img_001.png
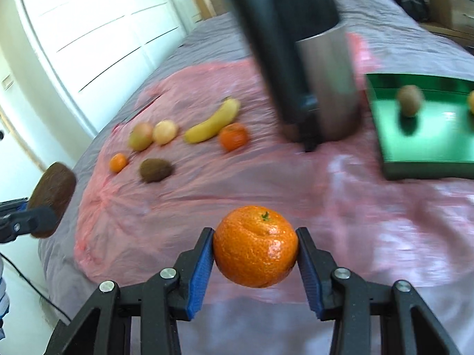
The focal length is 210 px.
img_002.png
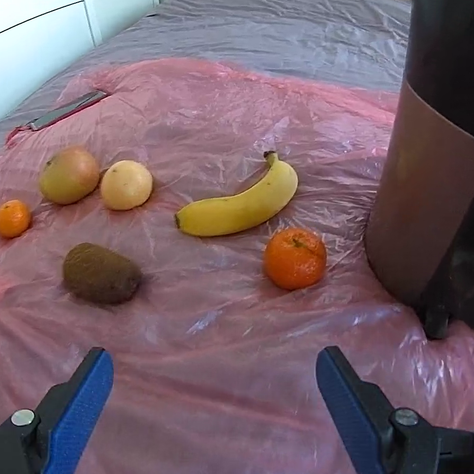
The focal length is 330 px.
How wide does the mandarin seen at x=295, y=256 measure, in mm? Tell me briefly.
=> Roughly 48 mm.
